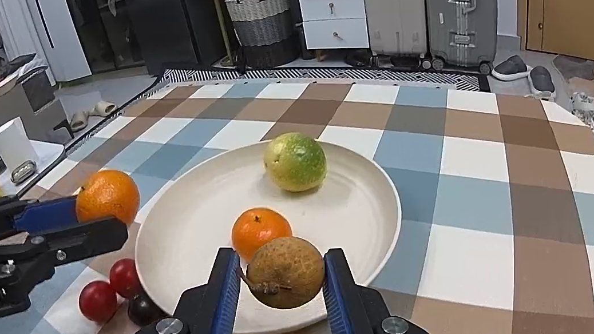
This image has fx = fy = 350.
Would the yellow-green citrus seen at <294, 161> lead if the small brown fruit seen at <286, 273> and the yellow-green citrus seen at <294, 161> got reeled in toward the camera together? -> no
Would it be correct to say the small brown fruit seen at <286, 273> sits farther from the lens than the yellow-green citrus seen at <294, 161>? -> no
